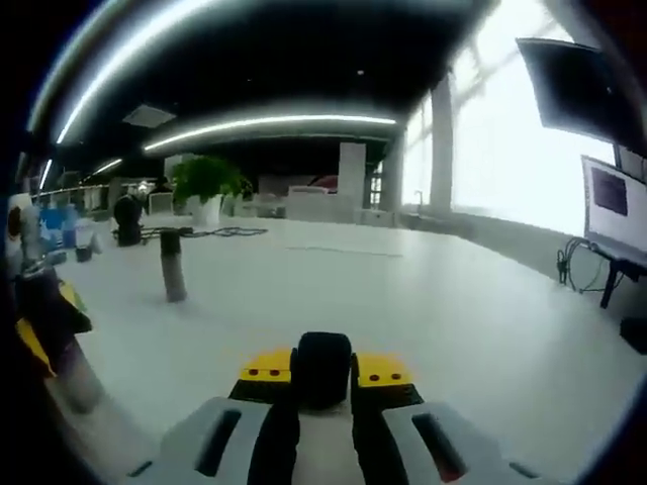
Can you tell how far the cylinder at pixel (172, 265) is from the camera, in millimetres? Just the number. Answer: 181
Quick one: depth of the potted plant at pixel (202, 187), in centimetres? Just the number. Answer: 71
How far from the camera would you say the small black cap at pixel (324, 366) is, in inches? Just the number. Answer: 4
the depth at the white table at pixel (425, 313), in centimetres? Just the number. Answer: 23
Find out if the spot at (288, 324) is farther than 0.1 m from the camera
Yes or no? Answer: Yes
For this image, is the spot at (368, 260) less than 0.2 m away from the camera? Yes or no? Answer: No
